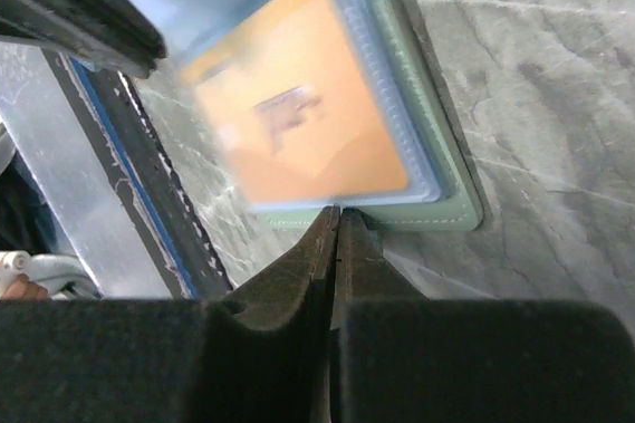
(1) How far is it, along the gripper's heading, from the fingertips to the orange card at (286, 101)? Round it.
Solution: The orange card at (286, 101): 2 centimetres.
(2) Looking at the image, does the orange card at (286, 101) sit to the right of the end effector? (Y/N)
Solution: N.
